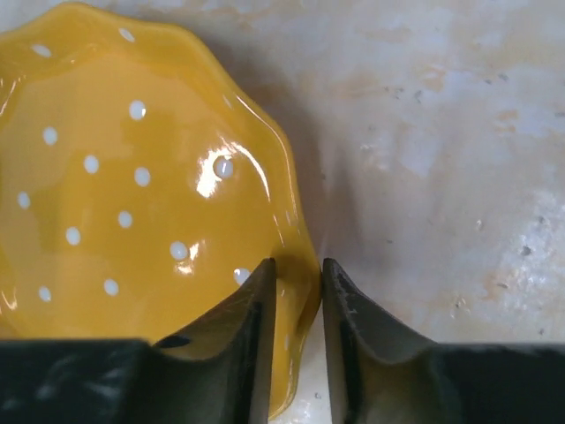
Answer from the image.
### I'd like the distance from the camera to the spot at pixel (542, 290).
Maybe 12.7 cm.

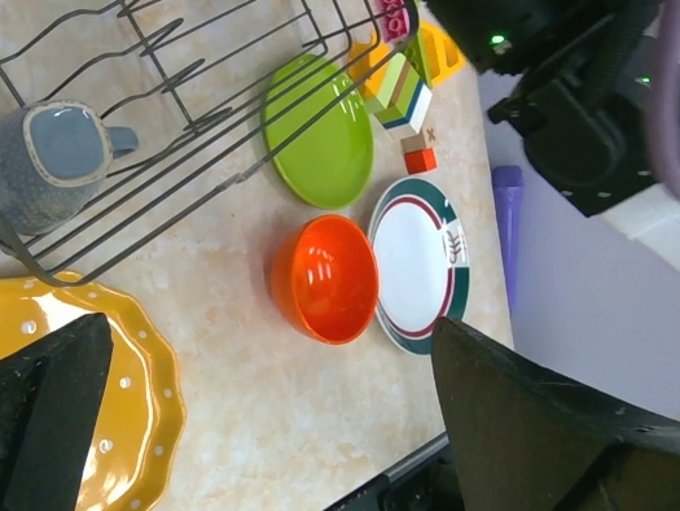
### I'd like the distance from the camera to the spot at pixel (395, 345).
Maybe 63.5 cm.

